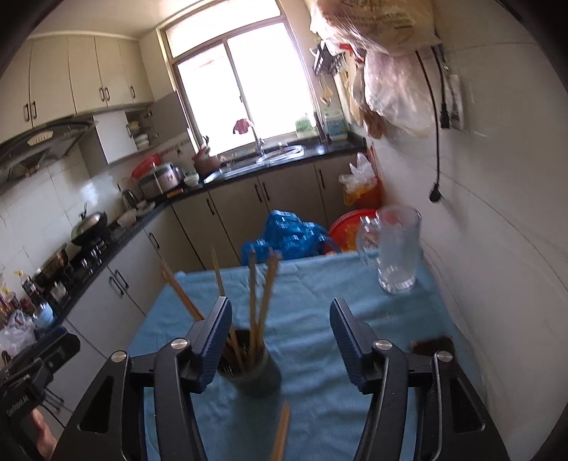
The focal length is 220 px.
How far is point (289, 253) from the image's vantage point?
71.1cm

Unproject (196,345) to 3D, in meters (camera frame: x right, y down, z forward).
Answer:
(-0.034, 0.041, 0.077)

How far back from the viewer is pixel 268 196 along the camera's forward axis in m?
1.41

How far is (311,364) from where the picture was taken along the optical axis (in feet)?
1.03

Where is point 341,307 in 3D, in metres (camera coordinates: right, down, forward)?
(0.031, 0.031, 0.103)

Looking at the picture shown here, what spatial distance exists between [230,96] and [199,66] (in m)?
0.48

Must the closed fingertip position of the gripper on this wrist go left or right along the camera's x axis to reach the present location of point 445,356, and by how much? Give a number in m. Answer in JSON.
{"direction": "right", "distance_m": 0.064}

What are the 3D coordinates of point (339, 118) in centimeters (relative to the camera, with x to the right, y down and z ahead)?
(45.7, -95.9, 140.4)

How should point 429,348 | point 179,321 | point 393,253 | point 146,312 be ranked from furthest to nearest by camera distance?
point 146,312
point 179,321
point 393,253
point 429,348

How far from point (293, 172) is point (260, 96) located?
35.78 inches

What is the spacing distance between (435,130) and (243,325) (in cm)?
61.9

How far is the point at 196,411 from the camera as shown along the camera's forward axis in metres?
0.27

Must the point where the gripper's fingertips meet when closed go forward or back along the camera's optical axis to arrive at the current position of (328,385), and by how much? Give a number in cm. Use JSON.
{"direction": "forward", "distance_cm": 14.4}

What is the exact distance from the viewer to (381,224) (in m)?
0.34

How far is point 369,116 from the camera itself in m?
0.73

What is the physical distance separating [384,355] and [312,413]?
0.27 m

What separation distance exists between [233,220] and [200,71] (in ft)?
4.91

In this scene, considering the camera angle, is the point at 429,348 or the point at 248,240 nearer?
the point at 429,348

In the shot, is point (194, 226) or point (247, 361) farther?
point (194, 226)

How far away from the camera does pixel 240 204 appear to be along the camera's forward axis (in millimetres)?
1464

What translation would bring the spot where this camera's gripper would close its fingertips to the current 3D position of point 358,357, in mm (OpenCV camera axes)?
(29, 6, -58)

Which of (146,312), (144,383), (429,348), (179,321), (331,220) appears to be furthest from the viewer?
(331,220)

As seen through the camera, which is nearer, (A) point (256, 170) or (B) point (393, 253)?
(B) point (393, 253)

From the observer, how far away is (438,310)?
307 mm

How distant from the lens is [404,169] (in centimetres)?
67.8

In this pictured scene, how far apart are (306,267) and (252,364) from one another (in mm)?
303

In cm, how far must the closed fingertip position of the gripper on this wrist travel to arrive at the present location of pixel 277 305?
32.8
